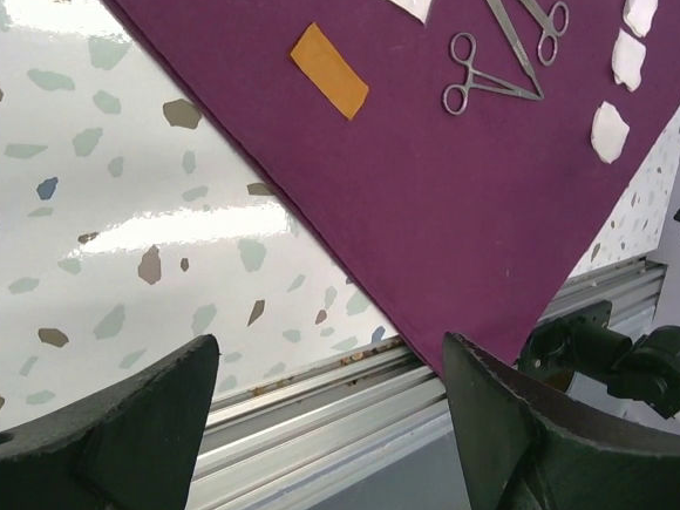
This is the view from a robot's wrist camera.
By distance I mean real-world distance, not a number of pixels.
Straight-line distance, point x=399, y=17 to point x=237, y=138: 5.4 in.
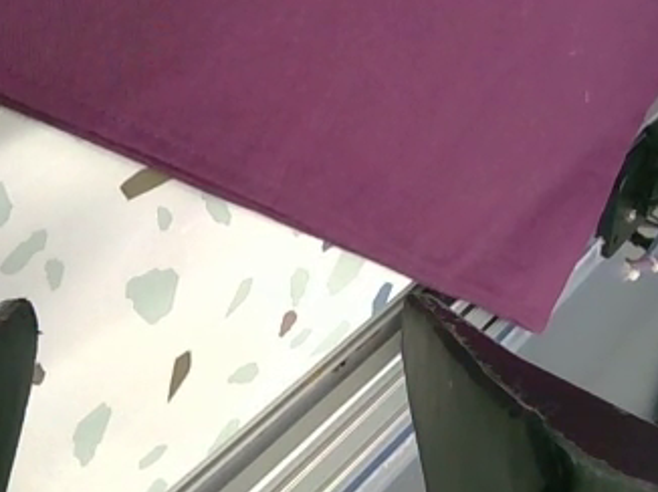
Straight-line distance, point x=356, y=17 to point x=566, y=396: 6.6 in.
